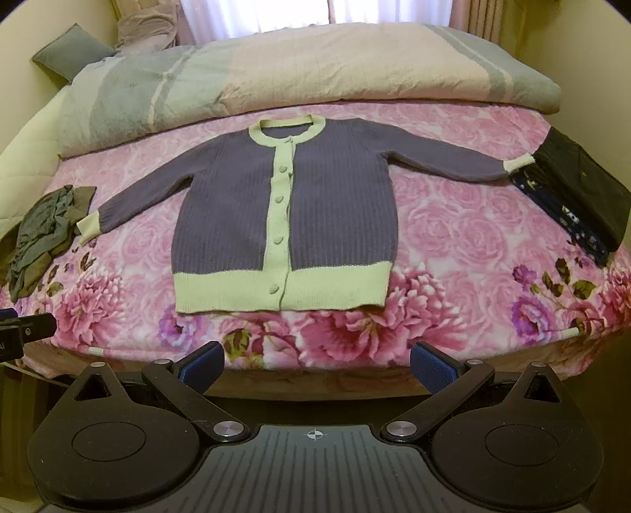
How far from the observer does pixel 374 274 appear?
470 mm

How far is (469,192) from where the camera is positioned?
0.569m

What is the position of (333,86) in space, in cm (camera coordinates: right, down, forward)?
(4.4, -54.1, 74.7)

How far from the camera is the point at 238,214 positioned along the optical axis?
55.5 centimetres

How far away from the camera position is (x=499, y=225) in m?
0.518

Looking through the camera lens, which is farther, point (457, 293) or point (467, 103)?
point (467, 103)

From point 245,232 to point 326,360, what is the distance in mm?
269

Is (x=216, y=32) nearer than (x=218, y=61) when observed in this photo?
No

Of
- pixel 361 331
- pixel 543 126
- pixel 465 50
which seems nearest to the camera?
pixel 361 331

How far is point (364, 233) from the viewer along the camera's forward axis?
514 millimetres

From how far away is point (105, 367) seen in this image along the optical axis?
2.78 inches

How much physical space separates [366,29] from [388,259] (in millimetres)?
1151

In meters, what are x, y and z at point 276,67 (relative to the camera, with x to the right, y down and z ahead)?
(-0.136, -0.643, 0.769)

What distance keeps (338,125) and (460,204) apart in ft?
1.243

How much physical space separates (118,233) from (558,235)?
3.455 ft

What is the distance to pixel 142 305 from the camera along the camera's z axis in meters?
0.487

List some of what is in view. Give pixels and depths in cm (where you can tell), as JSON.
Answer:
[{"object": "pink floral bedspread", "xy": [454, 237], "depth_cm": 51.1}, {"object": "purple ribbed cardigan", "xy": [237, 205], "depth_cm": 57.9}, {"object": "crumpled grey-green garment", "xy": [40, 237]}]

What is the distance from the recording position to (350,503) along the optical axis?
0.036 meters
